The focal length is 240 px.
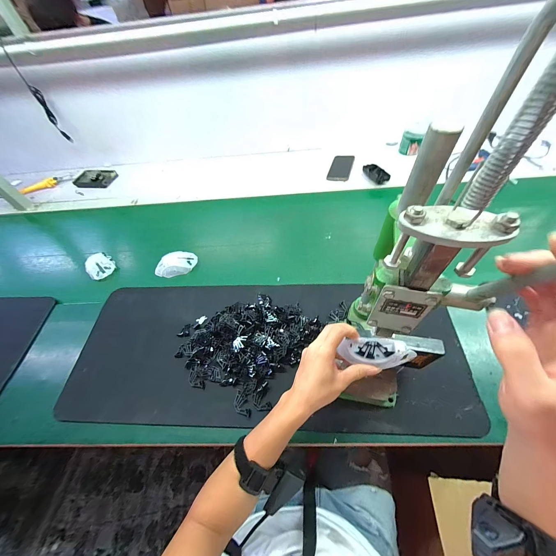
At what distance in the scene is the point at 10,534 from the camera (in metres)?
0.74

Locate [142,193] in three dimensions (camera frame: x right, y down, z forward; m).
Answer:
(-0.639, -0.397, 1.145)

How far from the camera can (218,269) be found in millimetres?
656

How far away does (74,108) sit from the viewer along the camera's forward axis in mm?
999

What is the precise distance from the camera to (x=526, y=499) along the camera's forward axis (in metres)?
0.20

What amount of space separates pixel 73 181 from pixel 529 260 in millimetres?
1348

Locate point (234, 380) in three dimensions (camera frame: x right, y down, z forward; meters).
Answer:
(-0.083, 0.197, 0.468)

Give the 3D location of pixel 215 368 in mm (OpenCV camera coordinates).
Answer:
(-124, 180, 483)

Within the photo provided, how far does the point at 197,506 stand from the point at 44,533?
2.872ft

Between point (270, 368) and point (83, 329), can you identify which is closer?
point (270, 368)

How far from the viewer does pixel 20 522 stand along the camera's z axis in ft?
2.48

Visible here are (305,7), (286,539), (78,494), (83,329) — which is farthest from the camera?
(78,494)

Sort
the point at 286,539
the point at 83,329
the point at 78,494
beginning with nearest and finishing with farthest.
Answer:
the point at 286,539 → the point at 83,329 → the point at 78,494

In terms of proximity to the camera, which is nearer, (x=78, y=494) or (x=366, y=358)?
(x=366, y=358)

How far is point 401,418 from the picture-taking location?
16.58 inches

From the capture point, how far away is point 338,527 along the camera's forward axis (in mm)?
429

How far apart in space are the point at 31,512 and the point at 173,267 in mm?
939

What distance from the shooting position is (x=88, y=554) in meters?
0.72

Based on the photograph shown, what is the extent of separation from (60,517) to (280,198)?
1231 millimetres

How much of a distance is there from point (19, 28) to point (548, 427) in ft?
5.90

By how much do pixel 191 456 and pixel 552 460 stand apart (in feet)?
3.15

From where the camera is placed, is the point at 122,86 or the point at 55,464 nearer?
the point at 55,464

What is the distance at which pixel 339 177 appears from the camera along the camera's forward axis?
2.798ft
